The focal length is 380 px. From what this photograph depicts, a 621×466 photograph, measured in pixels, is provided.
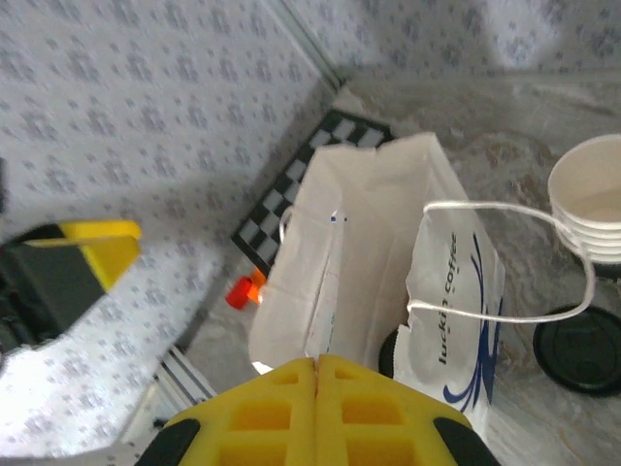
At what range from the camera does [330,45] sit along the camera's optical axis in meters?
0.844

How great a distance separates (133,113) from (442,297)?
610 millimetres

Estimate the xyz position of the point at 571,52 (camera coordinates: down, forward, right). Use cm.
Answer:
(-27.3, 56.7, 39.2)

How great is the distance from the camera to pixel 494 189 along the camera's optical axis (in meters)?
0.563

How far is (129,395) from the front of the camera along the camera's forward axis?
2.609 feet

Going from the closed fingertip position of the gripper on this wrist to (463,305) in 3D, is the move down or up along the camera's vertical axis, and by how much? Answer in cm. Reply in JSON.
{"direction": "down", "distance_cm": 2.9}

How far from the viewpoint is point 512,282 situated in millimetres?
492

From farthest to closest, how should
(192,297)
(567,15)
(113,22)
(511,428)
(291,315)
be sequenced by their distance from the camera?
(192,297) → (113,22) → (567,15) → (511,428) → (291,315)

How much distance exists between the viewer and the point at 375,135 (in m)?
0.701

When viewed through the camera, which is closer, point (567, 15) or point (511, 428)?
point (511, 428)

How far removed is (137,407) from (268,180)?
576 millimetres

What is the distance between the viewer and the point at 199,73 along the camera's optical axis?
720 mm

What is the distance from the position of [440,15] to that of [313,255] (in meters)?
0.519

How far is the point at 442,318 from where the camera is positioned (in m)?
0.295

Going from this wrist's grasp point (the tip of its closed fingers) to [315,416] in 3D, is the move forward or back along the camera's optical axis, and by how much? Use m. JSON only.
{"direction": "back", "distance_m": 0.029}

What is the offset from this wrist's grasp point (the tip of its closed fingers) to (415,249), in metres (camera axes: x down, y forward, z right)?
(-0.025, 0.162, 0.069)

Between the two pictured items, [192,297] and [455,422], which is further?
[192,297]

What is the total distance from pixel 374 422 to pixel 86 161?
69.7cm

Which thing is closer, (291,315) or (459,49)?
(291,315)

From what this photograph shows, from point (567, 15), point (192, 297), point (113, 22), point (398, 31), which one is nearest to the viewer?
point (567, 15)

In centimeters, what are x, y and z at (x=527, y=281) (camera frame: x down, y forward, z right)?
(6.1, 48.2, 27.6)

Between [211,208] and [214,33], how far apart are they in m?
0.343

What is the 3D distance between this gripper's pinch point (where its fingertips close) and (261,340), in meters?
0.221

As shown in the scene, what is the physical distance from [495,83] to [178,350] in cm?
81.0

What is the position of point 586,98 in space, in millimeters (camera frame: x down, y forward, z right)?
(-196, 545, 399)

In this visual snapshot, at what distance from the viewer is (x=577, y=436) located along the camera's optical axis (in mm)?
389

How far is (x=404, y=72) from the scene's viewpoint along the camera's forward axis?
79.8 centimetres
